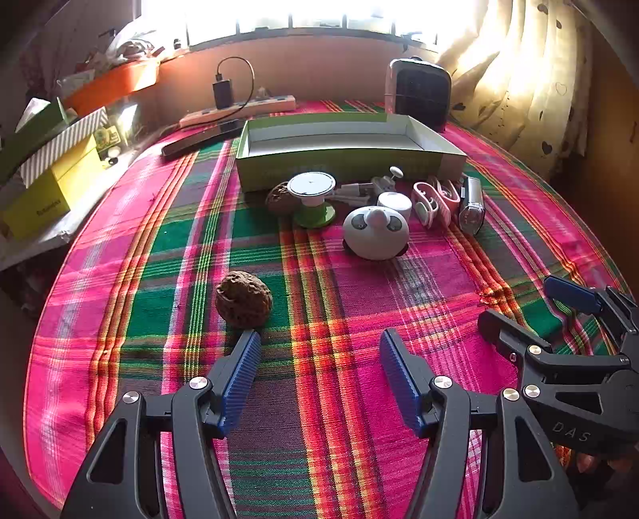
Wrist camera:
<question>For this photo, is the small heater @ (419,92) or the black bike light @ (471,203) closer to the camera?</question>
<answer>The black bike light</answer>
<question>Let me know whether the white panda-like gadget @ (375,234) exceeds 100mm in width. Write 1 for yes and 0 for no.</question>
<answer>0</answer>
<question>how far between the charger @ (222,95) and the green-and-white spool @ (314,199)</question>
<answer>Roughly 444mm</answer>
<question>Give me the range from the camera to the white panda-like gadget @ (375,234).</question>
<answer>Roughly 155mm</answer>
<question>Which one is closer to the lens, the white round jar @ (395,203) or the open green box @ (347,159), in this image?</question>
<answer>The white round jar</answer>
